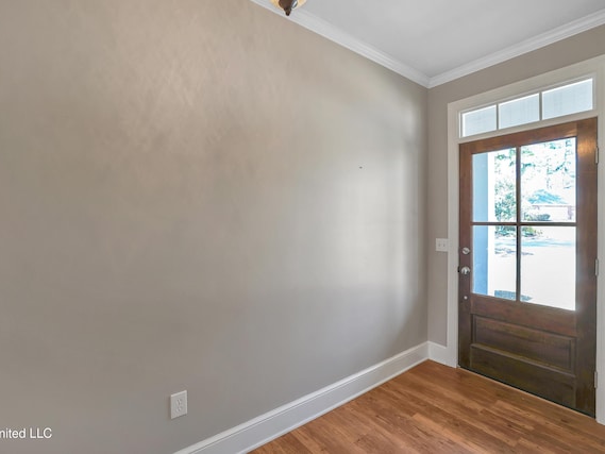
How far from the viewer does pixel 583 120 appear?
2076mm

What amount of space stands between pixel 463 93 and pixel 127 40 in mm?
2649

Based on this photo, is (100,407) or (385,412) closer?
(100,407)

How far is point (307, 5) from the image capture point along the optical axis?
74.3 inches

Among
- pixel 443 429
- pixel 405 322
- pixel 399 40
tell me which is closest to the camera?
pixel 443 429

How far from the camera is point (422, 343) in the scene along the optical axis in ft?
9.56

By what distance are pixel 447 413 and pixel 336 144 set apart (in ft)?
6.72

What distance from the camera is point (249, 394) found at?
175 centimetres

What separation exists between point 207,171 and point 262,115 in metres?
0.50

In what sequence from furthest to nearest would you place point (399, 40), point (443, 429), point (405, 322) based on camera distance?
point (405, 322) → point (399, 40) → point (443, 429)

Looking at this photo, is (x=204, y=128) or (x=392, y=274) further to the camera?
(x=392, y=274)

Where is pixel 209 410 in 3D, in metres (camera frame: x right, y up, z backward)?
(-0.50, -0.99, -1.61)

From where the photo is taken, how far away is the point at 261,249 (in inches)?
70.7

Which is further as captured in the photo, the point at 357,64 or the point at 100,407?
the point at 357,64

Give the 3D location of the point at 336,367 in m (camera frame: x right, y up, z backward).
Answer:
(0.25, -1.03, -2.19)

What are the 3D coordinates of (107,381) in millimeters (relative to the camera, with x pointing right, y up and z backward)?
(-866, -686, -1324)

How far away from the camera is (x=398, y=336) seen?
8.78 feet

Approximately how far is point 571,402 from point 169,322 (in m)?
2.74

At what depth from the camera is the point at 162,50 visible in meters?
1.45

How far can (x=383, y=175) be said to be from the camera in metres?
2.54

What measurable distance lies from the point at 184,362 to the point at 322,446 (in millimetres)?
978

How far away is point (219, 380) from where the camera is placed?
5.39 feet

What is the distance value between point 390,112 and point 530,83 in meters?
1.02
